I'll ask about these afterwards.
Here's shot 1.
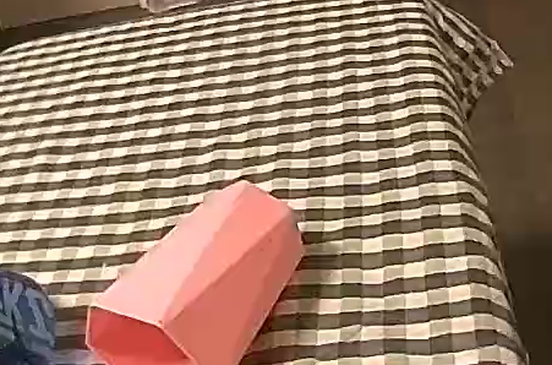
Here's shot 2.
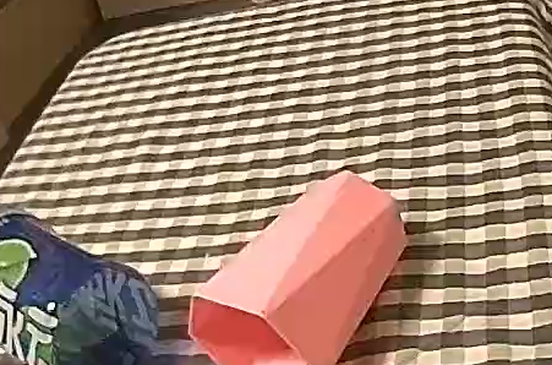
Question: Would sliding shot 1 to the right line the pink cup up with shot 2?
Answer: yes

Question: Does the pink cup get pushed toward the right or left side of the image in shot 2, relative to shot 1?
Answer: right

